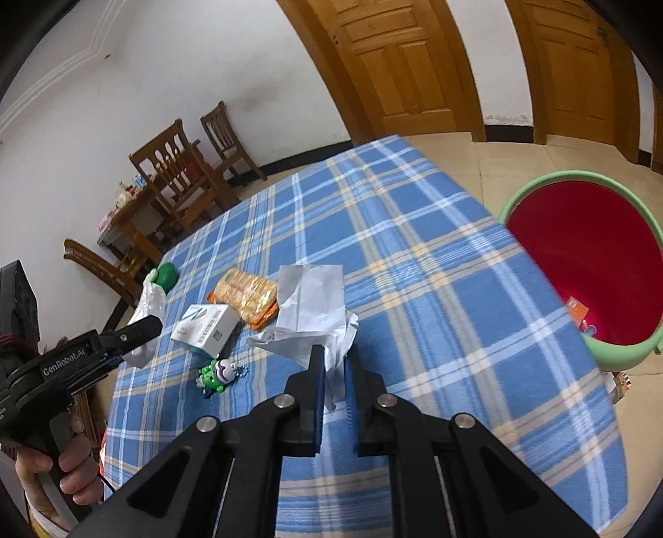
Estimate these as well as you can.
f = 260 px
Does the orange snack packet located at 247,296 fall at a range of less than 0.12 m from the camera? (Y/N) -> N
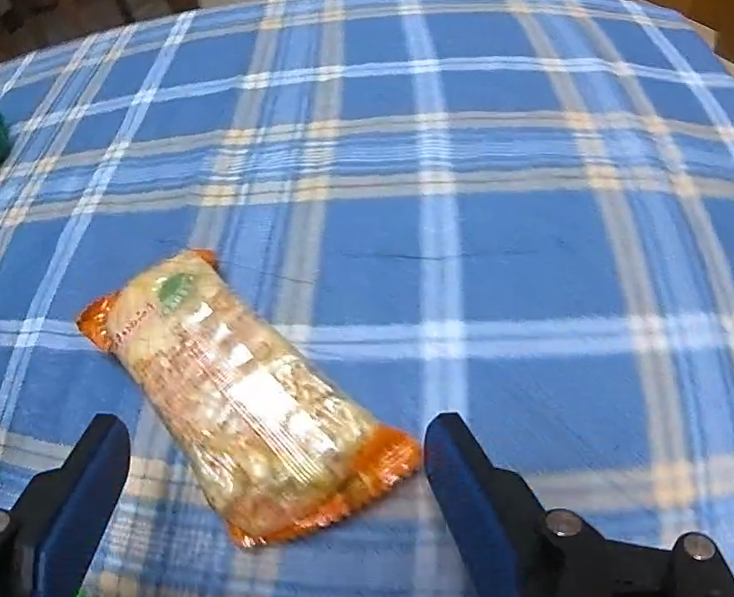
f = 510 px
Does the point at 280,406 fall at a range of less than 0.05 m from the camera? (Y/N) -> N
